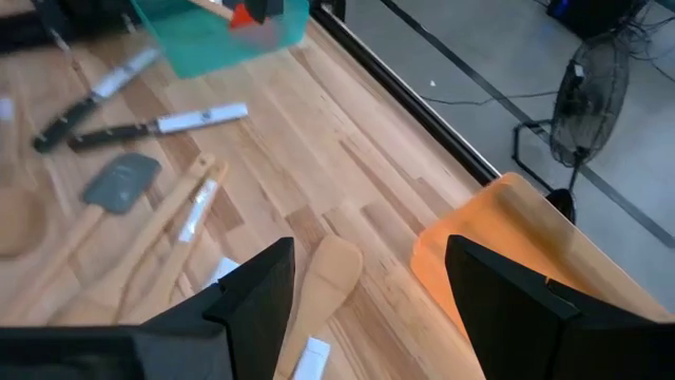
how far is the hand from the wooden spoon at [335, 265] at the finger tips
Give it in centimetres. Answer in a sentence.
The distance separating the wooden spoon at [335, 265] from the fingertips is 32 centimetres.

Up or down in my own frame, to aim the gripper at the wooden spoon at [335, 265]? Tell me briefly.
The gripper should go down.

